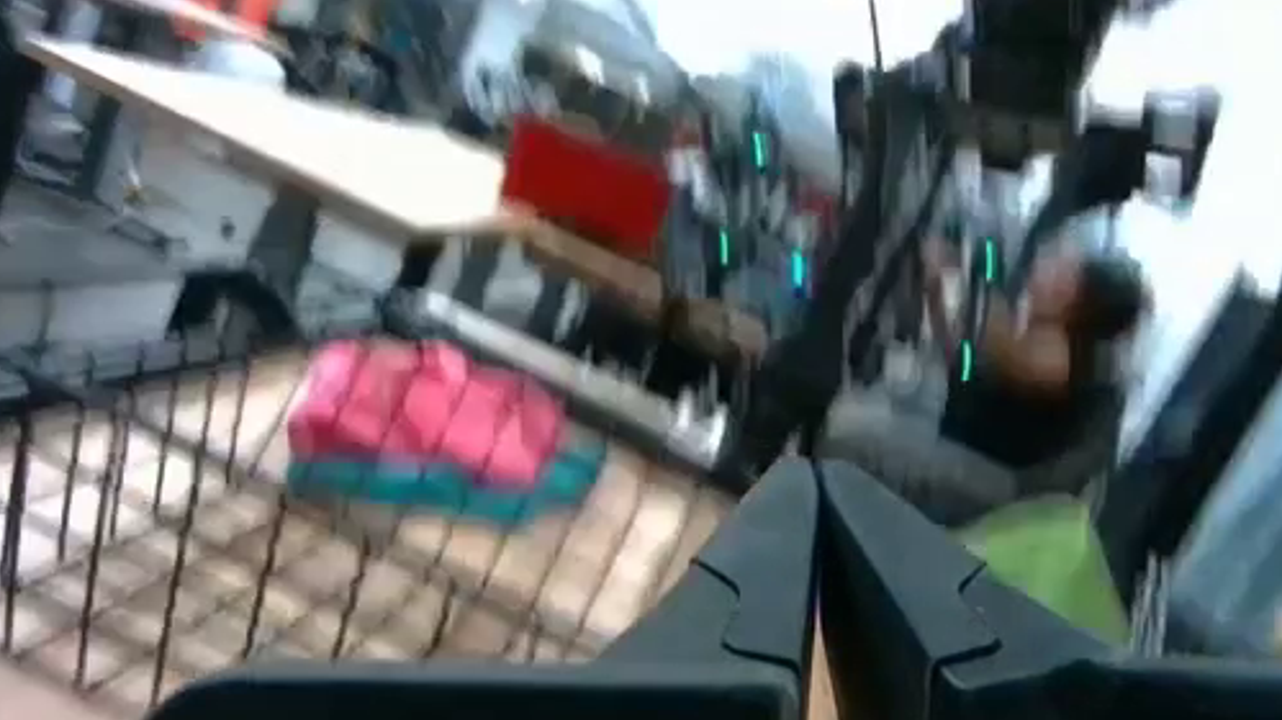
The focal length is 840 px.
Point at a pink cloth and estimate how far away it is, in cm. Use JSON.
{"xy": [412, 405], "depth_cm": 55.5}
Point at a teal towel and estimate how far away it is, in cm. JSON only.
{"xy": [427, 487], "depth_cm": 53.0}
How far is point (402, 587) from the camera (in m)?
0.439
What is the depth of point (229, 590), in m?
0.381
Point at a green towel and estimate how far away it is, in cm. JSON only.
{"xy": [1034, 541], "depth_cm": 58.8}
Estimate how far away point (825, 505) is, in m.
0.090
